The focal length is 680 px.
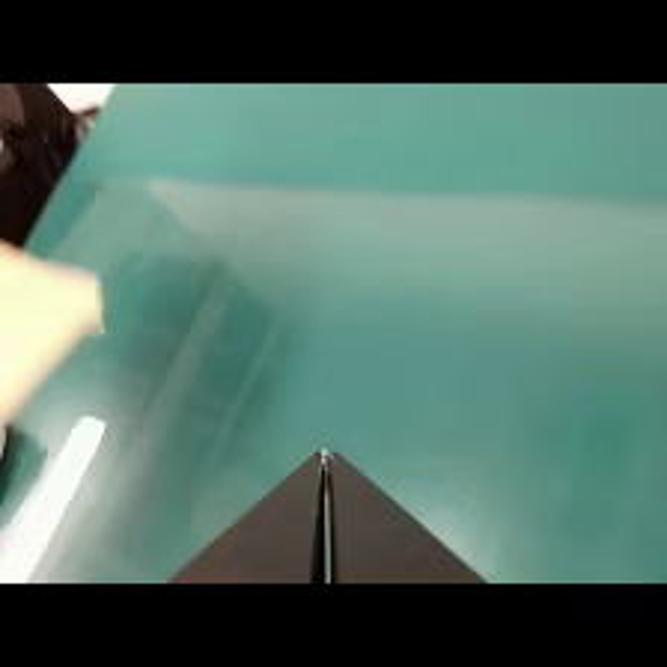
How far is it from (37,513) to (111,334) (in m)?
0.228

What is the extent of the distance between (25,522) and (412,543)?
0.746 m

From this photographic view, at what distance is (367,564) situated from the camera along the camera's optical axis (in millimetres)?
120

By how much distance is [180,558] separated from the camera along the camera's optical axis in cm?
65.6

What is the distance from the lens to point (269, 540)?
11.8 cm

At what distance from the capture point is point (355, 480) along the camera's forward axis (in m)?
0.150

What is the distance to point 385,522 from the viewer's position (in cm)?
12.7

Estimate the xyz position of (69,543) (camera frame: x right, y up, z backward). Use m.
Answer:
(-0.235, -0.185, -0.732)

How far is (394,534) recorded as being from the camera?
0.398 feet

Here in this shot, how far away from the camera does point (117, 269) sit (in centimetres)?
89.2

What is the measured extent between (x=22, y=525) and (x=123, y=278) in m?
0.325

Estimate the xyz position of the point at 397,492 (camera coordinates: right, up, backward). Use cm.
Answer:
(9.2, -10.4, -58.1)

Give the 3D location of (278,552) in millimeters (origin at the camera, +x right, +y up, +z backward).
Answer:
(-2, -30, -114)

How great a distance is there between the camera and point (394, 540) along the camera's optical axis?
11.9 cm

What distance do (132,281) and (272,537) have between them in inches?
30.96

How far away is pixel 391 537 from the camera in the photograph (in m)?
0.120
